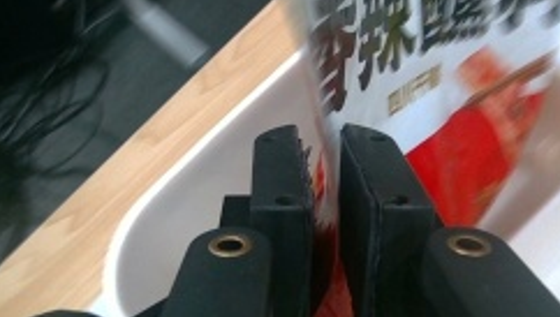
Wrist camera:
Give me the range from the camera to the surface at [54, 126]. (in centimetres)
Approx. 144.6 centimetres.
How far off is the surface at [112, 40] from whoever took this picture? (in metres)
Approx. 1.566 metres.
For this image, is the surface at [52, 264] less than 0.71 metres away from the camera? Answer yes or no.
Yes.
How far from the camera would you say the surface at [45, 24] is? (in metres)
Approx. 1.389 metres.
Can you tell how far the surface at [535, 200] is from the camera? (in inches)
Approx. 7.2 inches.
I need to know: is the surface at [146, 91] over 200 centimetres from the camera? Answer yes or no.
No.
